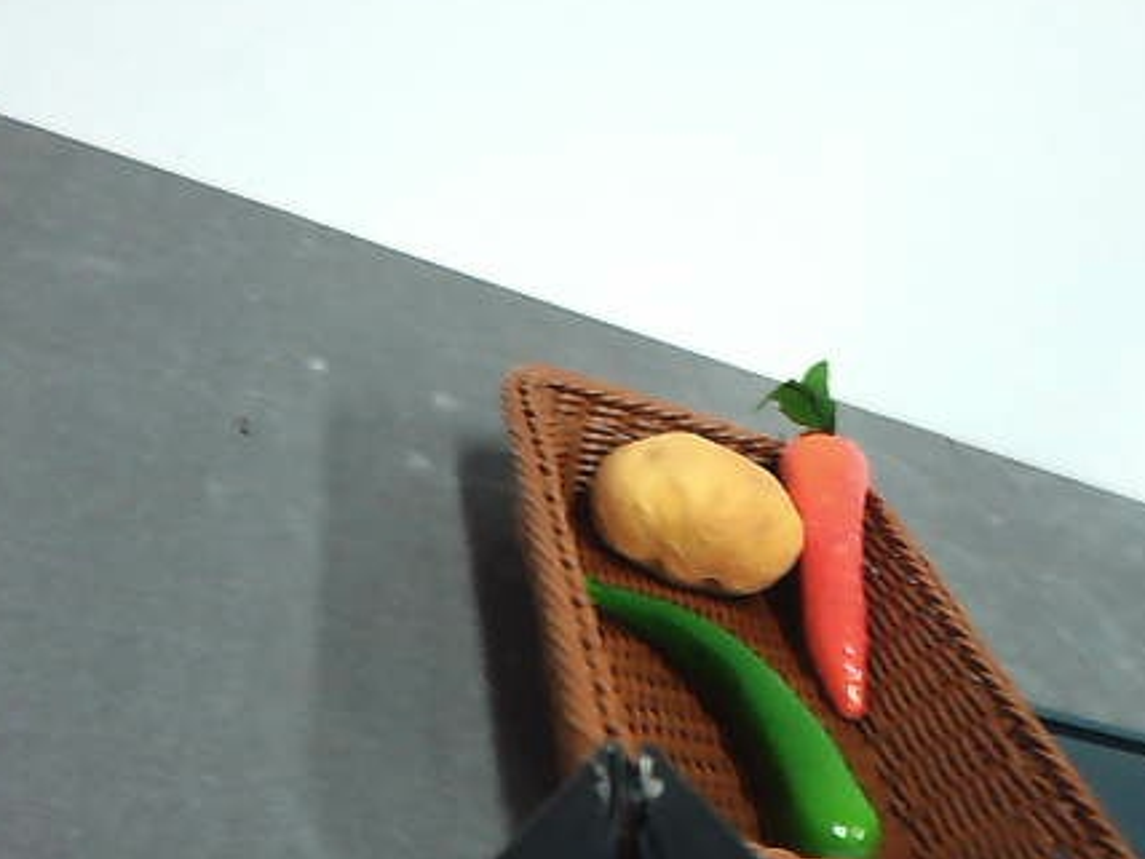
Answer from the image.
Q1. Suppose two copies of the carrot slid sideways at the same speed in opposite directions. Which way, left or right, is the one that exits the photo first going?
A1. right

Q2. To bring the carrot to the middle of the view, should the image content be dragged left or right?
A2. left

